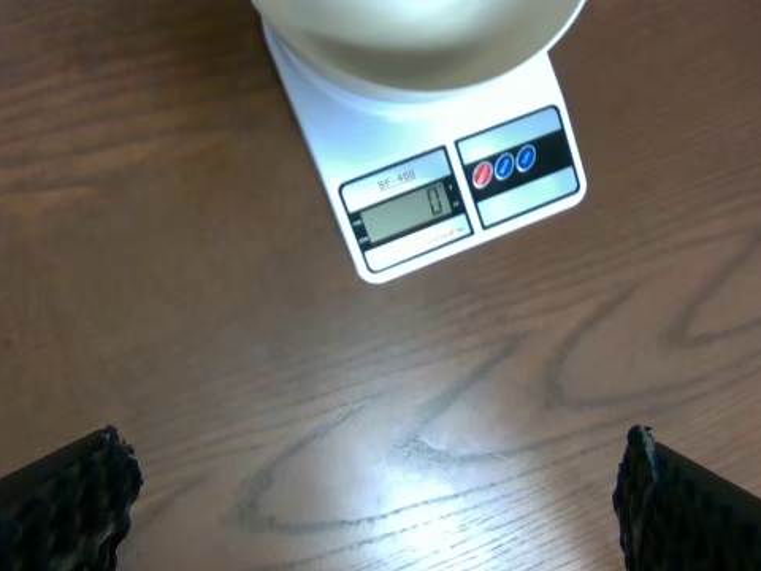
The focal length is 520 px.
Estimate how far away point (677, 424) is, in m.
0.347
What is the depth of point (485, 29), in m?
0.275
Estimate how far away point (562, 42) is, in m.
0.326
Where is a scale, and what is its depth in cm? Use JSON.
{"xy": [460, 187], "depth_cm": 30.5}
